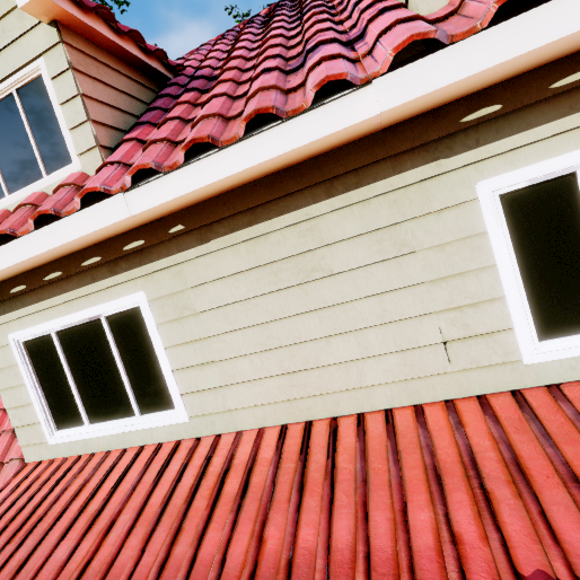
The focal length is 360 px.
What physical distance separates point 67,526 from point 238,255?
2808 millimetres

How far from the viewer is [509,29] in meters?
2.02

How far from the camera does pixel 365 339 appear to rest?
308cm

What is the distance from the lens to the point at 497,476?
2.32 metres

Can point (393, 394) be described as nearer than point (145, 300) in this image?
Yes

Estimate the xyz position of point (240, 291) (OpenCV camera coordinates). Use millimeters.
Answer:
(-453, 8, 3250)

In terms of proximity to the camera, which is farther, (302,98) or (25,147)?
(25,147)

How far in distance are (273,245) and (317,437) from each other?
1.67 m

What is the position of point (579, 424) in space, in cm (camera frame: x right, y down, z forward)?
(183, 85, 243)

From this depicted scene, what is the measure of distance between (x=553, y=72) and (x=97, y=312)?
4.28m

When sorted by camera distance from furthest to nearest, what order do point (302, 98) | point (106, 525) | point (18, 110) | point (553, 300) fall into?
point (18, 110) → point (106, 525) → point (553, 300) → point (302, 98)

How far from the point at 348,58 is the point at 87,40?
2.86 meters

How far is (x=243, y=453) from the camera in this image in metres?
3.25

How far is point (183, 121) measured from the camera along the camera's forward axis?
3258 mm

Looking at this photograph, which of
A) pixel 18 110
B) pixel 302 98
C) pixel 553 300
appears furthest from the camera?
pixel 18 110

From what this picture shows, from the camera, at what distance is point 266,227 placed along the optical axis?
121 inches

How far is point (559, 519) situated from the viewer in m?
2.01

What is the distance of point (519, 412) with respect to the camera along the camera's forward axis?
2.68m

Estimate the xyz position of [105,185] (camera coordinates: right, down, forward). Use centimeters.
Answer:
(-148, -84, 278)

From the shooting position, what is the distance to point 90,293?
3672mm

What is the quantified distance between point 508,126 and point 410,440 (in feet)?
7.66

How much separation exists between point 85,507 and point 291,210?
10.8ft

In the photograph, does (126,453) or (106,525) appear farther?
(126,453)
